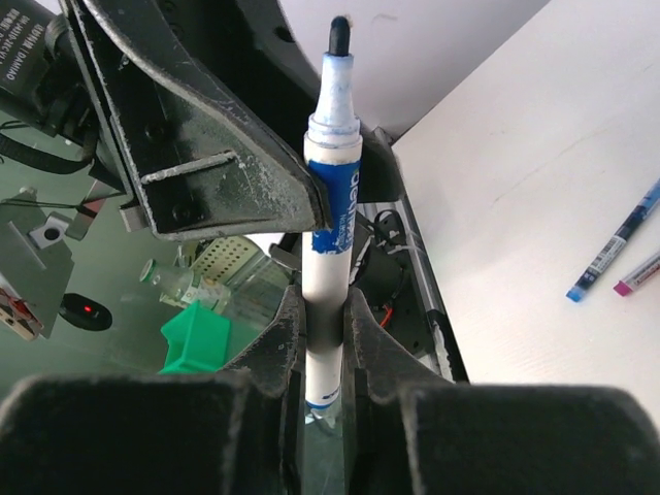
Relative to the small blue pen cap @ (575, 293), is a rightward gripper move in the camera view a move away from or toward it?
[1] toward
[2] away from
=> [1]
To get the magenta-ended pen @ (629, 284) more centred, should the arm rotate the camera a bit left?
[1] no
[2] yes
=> [1]
